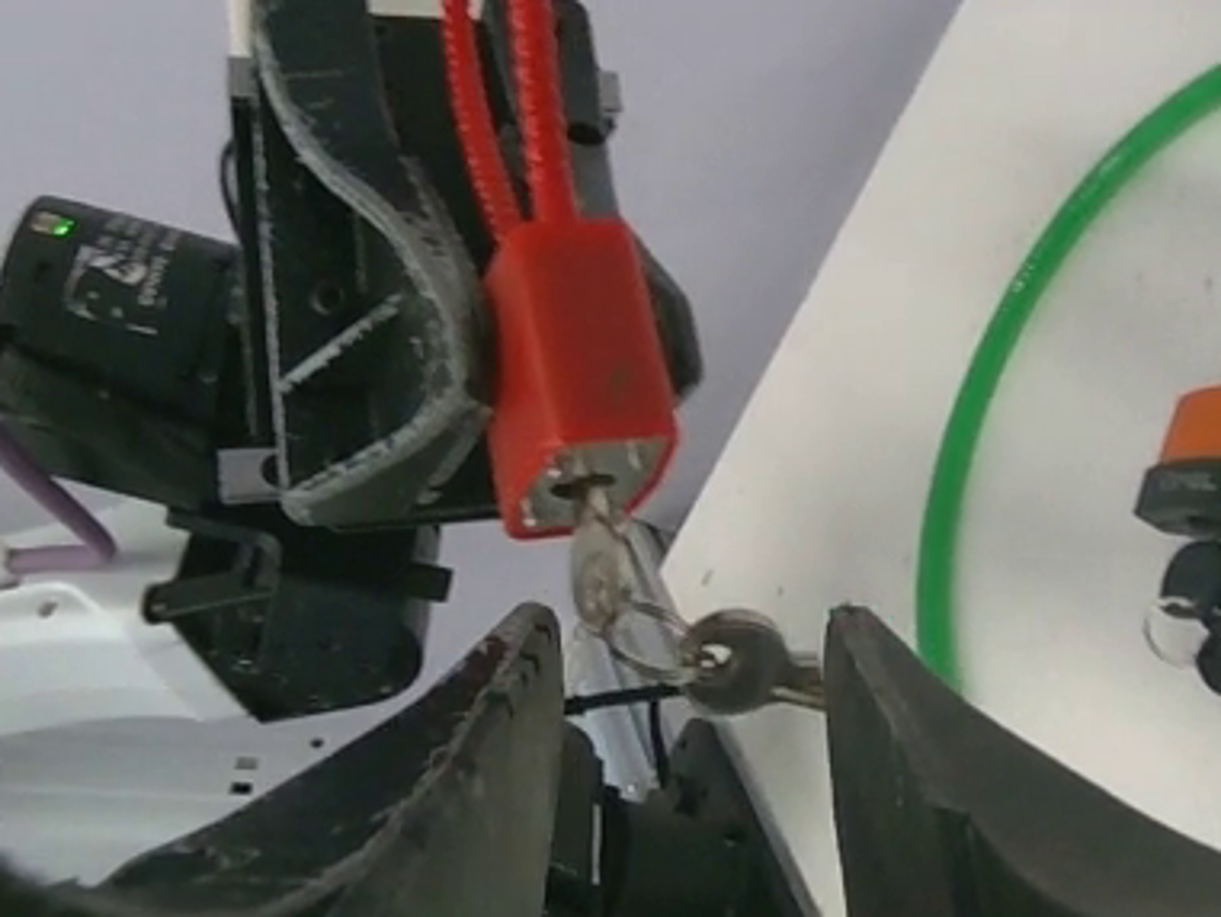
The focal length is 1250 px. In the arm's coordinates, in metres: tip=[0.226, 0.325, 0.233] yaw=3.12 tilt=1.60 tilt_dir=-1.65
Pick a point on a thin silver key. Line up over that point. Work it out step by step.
Thin silver key: pixel (741, 665)
Going straight down, the gripper lands at: (707, 635)
Gap right in the picture ≈ -0.002 m
Gap up in the picture ≈ -0.001 m
Picture right, in the arm's axes = (cos(yaw), sin(yaw)) = (cos(3.12), sin(3.12)) = (-1.000, 0.022)
Picture up, in the arm's axes = (-sin(yaw), cos(yaw)) = (-0.022, -1.000)
Move = gap right * picture right + gap up * picture up = -0.002 * (-1.000, 0.022) + (-0.001) * (-0.022, -1.000) = (0.002, 0.001) m
Target = tip + move = (0.226, 0.325) + (0.002, 0.001) = (0.228, 0.326) m
Distance to move = sqrt(0.002^2 + 0.001^2) = 0.002 m
Lined up already (within 0.02 m)? 0.002 < 0.02, so yes
